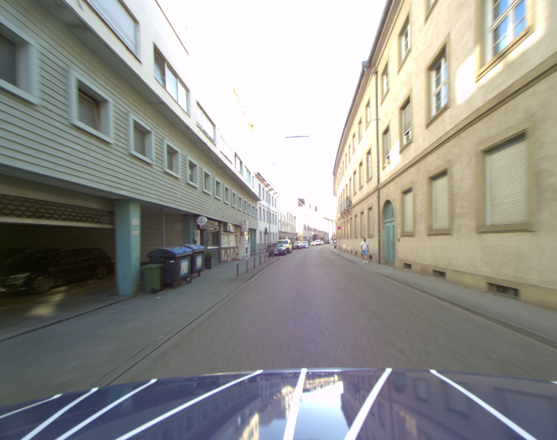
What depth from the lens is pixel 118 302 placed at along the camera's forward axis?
317 inches

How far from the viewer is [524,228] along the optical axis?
5041mm

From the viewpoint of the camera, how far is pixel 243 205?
22.8 metres

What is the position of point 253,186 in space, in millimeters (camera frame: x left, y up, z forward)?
(2609, 3737, 29817)

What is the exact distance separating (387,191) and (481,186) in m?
8.17

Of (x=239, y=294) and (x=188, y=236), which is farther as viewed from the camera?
(x=188, y=236)

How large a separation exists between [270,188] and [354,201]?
55.4 feet

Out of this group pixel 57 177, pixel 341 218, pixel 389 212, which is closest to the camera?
pixel 57 177

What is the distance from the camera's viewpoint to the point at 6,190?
5.63 meters

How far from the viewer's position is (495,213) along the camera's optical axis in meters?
5.94

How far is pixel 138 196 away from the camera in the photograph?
27.7ft

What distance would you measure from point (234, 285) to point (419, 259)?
25.2 feet

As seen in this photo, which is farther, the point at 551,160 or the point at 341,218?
the point at 341,218

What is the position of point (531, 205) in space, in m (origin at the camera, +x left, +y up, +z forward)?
(-5.33, 0.33, 4.78)

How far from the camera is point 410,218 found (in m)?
11.4

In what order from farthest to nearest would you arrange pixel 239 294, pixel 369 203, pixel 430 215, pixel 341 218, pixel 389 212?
pixel 341 218
pixel 369 203
pixel 389 212
pixel 430 215
pixel 239 294

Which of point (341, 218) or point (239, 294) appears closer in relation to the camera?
point (239, 294)

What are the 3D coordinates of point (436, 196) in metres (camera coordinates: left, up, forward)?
(-5.97, 0.88, 8.93)

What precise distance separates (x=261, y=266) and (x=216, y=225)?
3.87 meters

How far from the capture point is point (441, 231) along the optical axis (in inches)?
335

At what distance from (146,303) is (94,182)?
352 cm

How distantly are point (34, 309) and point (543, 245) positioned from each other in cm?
1265

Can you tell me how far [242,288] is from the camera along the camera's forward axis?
9.25 meters
